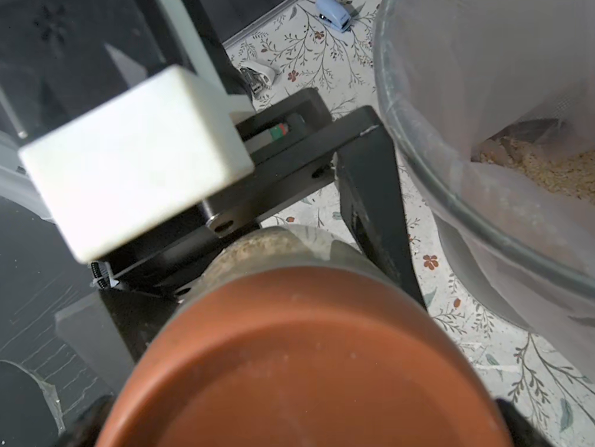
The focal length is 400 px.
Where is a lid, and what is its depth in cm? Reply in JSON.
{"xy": [304, 428], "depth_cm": 6.5}
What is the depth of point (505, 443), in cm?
6.5
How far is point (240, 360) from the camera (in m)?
0.063
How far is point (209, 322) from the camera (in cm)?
6.3
